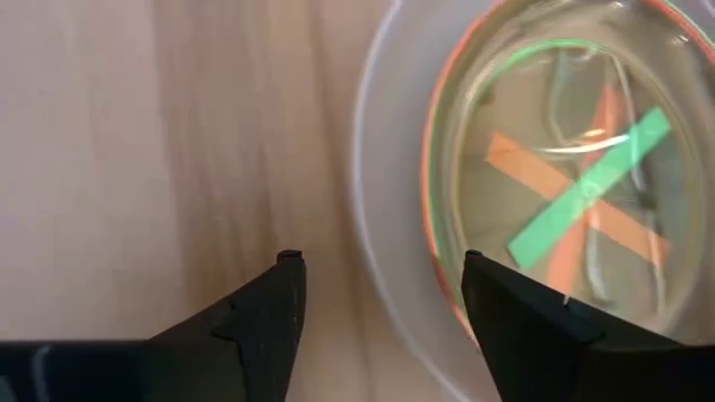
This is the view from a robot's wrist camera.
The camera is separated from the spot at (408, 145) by 13.7 cm.
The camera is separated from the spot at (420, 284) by 13.4 cm.
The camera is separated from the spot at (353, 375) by 12.4 cm.
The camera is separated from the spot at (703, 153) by 17.8 cm.
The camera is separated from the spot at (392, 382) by 12.8 cm.
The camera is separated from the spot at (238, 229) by 11.7 cm.
